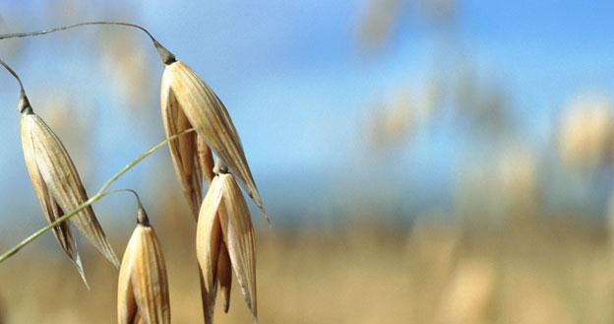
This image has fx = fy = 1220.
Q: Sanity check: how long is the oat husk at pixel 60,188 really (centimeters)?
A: Approximately 2 cm.
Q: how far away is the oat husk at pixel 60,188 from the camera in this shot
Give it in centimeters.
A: It's 16 cm away.
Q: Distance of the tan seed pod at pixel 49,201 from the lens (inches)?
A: 6 in, roughly.
